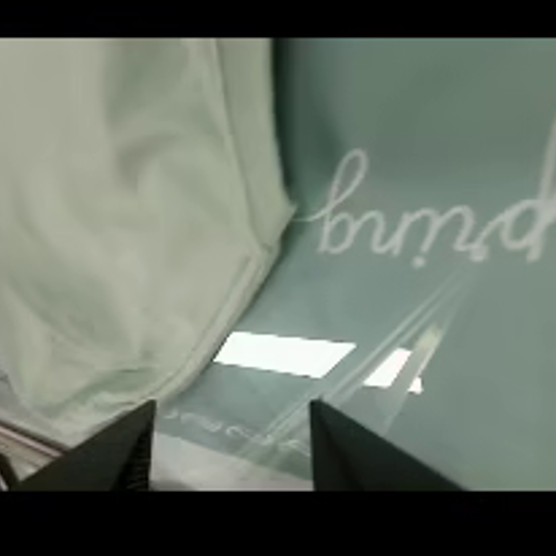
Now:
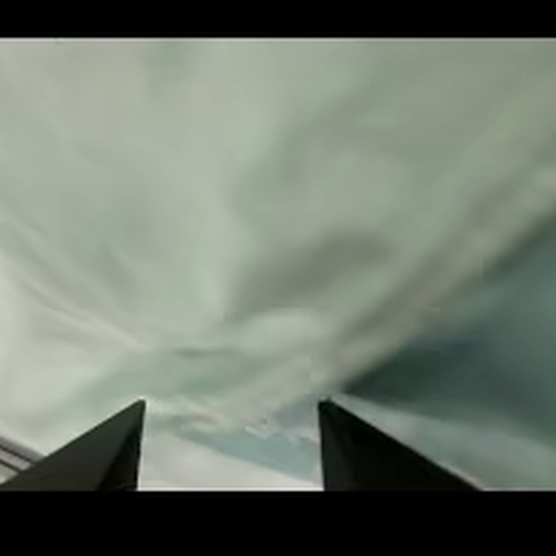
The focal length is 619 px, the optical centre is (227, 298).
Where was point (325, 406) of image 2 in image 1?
on the gripper
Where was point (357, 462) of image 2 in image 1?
on the gripper
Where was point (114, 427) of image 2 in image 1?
on the gripper
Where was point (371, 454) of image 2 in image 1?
on the gripper
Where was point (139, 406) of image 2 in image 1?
on the gripper
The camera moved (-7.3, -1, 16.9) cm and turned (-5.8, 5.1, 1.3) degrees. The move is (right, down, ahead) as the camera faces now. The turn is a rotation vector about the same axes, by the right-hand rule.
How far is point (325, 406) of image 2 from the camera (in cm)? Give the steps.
In image 1: it moves with the camera, so can't triangulate
Depth ≈ 17.1 cm
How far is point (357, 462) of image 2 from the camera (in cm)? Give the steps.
In image 1: it moves with the camera, so can't triangulate
Depth ≈ 16.0 cm
